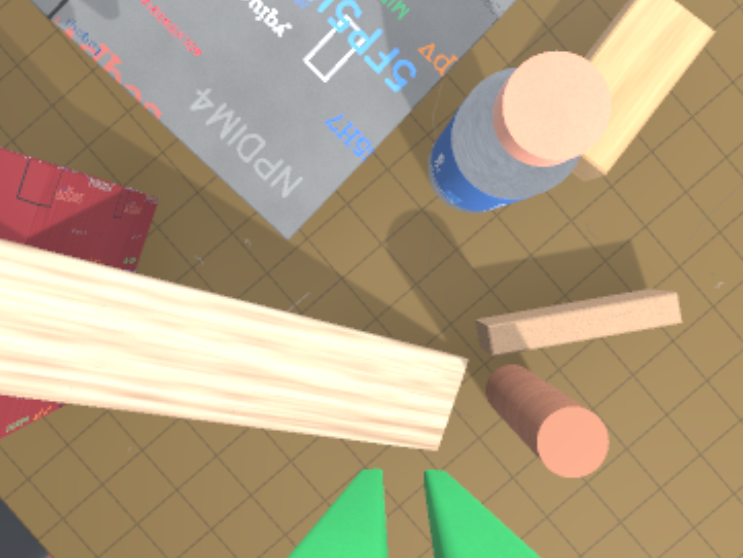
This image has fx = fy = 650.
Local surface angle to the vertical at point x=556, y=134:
90 deg
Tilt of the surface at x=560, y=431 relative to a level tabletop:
0 deg
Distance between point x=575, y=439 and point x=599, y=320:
2.9 in
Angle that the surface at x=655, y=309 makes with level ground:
1 deg
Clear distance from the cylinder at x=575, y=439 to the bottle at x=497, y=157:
2.9 in
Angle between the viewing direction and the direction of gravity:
3 deg
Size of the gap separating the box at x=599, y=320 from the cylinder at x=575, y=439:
0.4 in
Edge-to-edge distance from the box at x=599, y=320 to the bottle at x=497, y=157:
1.9 in
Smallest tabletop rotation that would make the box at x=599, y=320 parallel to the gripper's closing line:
11 deg
